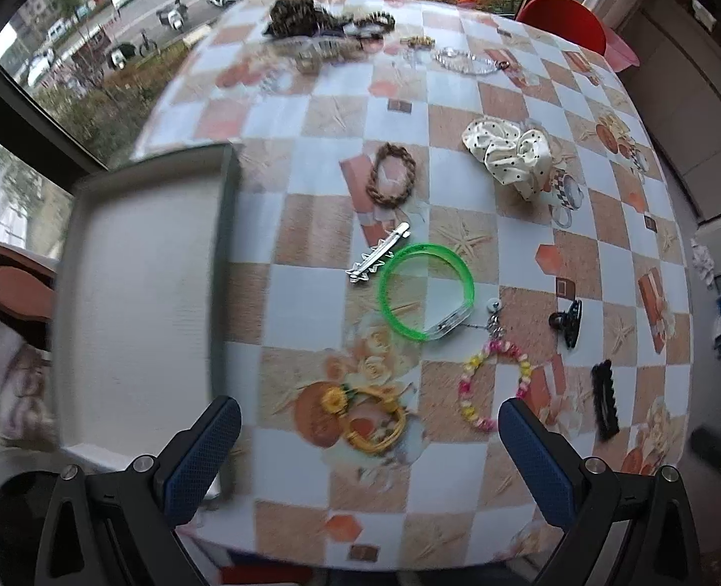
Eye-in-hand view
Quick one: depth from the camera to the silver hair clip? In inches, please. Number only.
9.7

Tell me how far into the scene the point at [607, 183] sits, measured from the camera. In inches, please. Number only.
10.8

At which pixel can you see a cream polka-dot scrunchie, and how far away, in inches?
[509, 156], 9.1 inches

